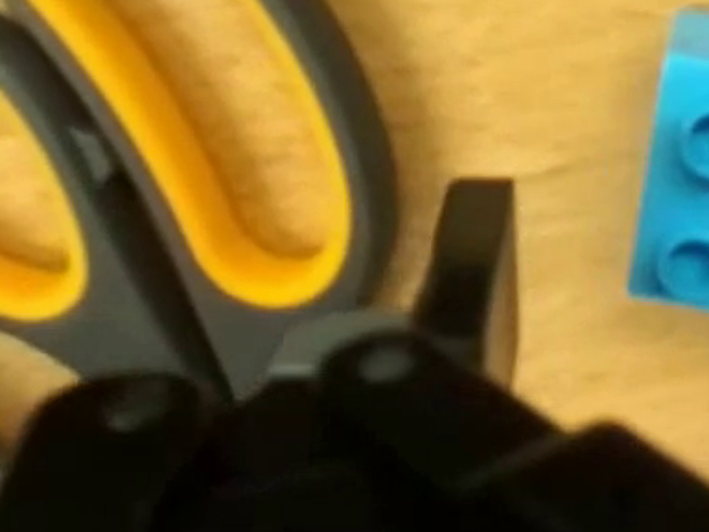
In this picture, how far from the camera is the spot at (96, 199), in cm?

18.5 centimeters

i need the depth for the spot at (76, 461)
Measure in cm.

10.8 centimeters

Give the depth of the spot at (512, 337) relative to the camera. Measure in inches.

5.9 inches

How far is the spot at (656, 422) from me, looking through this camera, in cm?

19.9 centimeters

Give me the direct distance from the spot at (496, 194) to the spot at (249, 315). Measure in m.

0.050 meters

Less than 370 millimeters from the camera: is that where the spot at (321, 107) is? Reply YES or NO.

YES

